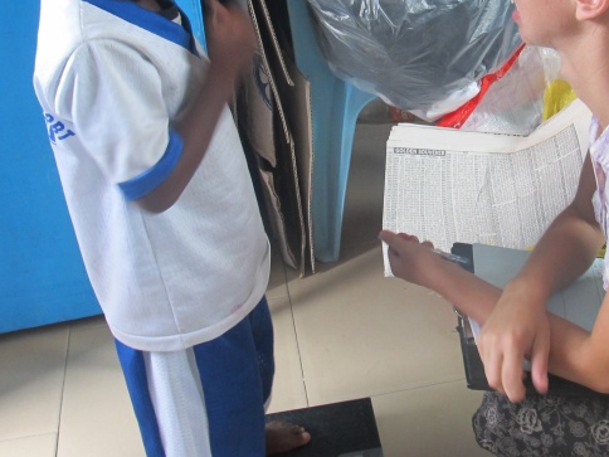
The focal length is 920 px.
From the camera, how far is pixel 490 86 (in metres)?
1.77

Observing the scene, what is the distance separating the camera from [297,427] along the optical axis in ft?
4.88

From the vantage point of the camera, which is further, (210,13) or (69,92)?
(210,13)

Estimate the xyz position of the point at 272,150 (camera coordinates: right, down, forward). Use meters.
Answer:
(-0.06, -0.14, 1.67)

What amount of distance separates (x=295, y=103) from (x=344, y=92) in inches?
4.4

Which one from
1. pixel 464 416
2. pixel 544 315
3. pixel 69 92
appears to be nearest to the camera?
pixel 69 92

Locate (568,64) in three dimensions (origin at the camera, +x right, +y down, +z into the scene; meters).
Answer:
(0.30, -0.18, 1.01)

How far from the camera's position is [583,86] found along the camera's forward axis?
100 cm

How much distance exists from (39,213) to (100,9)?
82 cm

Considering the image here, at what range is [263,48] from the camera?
1595 millimetres

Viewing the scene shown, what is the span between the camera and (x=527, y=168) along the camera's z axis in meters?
1.65

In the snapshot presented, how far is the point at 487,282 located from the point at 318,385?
1.78 ft

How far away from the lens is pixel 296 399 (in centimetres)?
160

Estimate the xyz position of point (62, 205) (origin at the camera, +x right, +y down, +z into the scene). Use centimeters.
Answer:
(-41, -4, 162)

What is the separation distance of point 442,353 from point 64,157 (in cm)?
93

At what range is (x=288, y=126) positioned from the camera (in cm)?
172

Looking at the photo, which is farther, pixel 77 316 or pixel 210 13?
pixel 77 316

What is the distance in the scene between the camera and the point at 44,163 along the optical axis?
5.15 ft

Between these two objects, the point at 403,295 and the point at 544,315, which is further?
the point at 403,295

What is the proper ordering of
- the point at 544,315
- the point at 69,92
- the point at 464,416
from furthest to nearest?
the point at 464,416 → the point at 544,315 → the point at 69,92

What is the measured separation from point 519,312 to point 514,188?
63 cm

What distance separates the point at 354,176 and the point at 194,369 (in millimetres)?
1088

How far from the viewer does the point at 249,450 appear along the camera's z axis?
1.20 m
